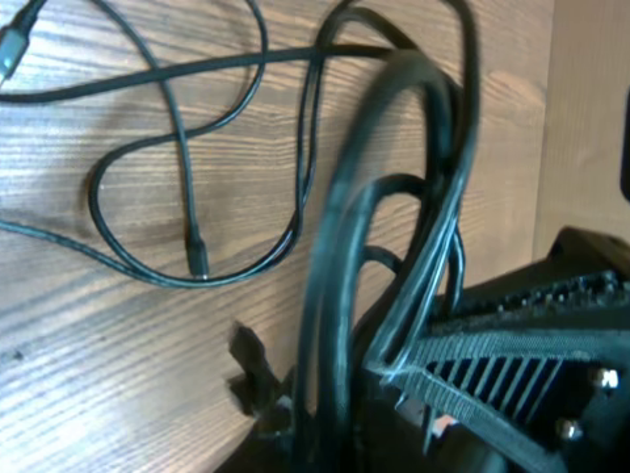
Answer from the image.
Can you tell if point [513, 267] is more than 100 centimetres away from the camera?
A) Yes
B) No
B
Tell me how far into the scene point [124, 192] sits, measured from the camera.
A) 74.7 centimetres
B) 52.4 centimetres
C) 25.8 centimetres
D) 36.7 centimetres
C
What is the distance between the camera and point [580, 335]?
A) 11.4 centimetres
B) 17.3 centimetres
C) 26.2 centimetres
A
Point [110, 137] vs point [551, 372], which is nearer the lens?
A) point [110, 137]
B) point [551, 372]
B
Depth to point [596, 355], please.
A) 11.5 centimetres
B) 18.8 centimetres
A
